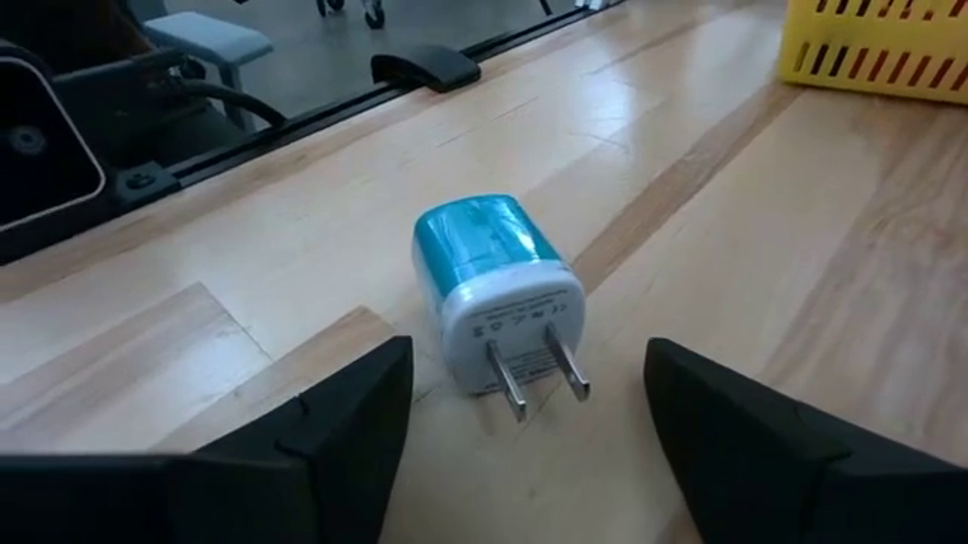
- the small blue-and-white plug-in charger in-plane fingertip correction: 0.9 cm left and 2.2 cm up.
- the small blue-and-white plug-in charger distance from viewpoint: 9.0 cm.
